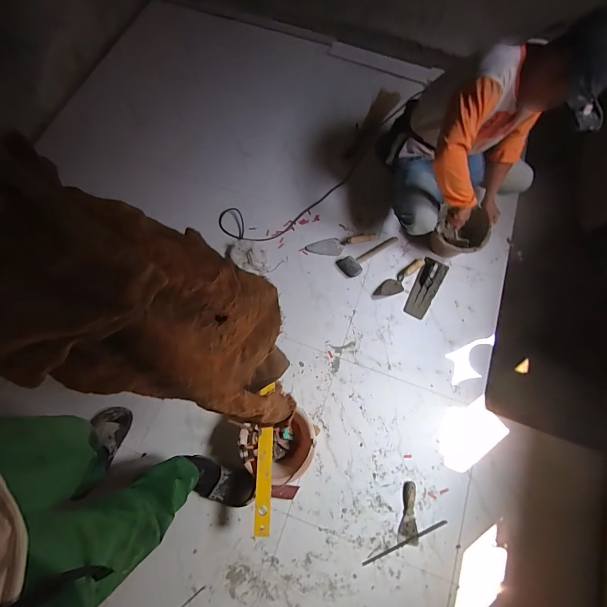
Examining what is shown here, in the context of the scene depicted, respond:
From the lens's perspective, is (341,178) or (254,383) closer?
(254,383)

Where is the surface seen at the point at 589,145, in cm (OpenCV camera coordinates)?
(150.5, -83.1, 176.3)

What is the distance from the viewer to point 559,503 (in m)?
1.388

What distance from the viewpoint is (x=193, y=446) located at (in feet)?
4.220

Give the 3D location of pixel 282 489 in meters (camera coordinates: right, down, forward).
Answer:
(-0.077, 0.679, 1.221)

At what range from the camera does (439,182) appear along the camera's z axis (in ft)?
4.021

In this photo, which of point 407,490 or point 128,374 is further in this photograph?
point 407,490

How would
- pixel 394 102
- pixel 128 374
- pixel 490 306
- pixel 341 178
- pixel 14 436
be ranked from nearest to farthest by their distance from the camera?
pixel 128 374, pixel 14 436, pixel 490 306, pixel 341 178, pixel 394 102

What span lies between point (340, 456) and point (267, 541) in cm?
38.8

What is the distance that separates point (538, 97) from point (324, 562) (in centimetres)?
179.0

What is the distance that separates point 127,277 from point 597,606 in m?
1.813

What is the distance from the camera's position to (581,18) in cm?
102.2

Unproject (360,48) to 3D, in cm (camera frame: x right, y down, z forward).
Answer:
(37.2, -167.5, 219.9)

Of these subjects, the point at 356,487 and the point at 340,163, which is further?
the point at 340,163

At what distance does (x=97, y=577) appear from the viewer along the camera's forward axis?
20.57 inches

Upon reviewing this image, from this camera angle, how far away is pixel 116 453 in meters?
1.224

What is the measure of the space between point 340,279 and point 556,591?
143.8 cm

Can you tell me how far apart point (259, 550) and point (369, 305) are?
1.021m

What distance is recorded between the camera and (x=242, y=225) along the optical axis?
157.4 cm

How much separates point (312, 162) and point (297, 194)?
0.739ft

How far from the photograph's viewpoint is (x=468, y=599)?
45.68 inches

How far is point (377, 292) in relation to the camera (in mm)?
1518

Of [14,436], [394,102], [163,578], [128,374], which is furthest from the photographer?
[394,102]
